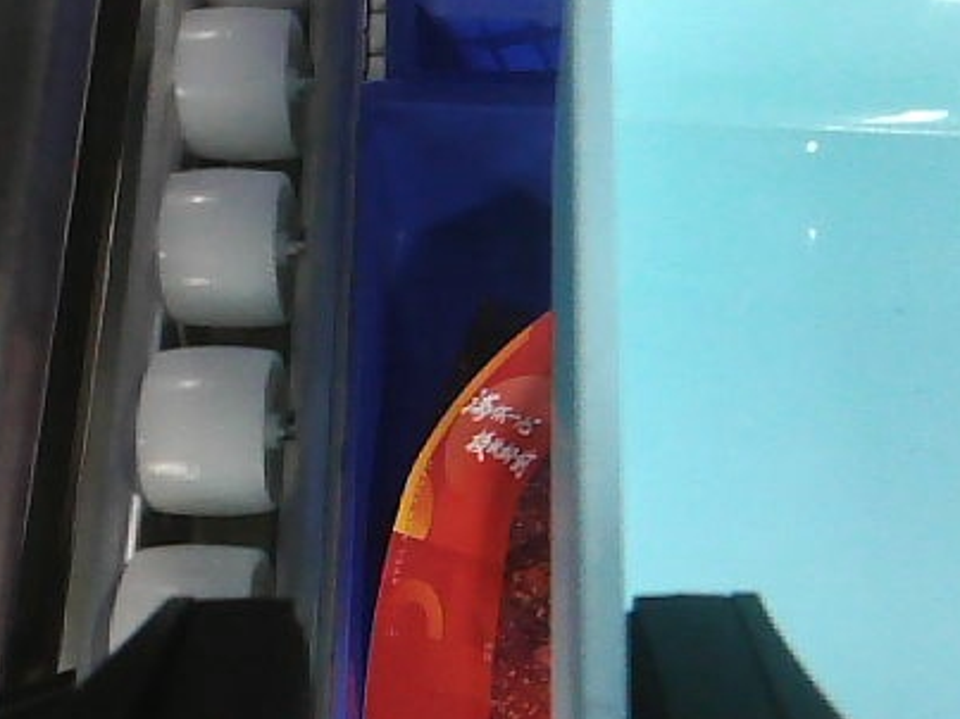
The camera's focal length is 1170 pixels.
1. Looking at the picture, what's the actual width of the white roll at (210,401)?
Probably around 31 millimeters.
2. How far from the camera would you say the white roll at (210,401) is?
I'd estimate 248 millimeters.
